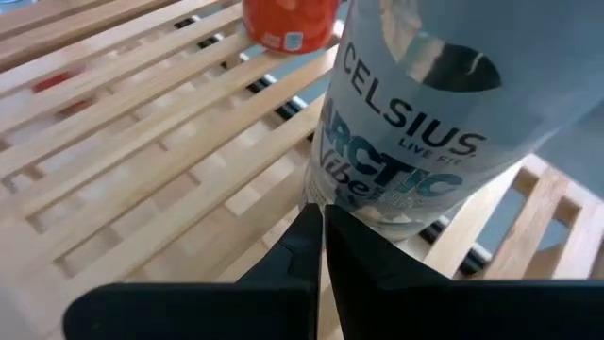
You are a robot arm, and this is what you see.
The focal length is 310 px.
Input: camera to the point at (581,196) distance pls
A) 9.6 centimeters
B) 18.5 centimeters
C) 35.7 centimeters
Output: B
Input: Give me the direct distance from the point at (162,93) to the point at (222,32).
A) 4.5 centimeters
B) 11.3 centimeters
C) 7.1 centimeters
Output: C
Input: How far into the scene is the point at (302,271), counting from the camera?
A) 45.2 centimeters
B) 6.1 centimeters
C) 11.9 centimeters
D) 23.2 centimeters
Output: B
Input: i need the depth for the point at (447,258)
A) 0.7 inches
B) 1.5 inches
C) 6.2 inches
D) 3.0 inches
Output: C
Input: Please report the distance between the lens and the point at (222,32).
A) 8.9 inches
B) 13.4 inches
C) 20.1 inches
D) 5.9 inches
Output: A
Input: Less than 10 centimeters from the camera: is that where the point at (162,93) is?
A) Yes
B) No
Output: B
